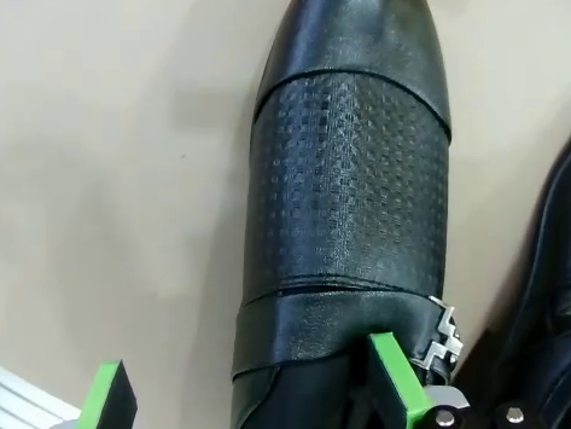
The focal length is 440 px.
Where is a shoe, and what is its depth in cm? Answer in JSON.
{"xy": [345, 238], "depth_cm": 13.8}
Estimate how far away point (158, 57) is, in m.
0.18
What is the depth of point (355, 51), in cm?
14.3
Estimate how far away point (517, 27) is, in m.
0.18
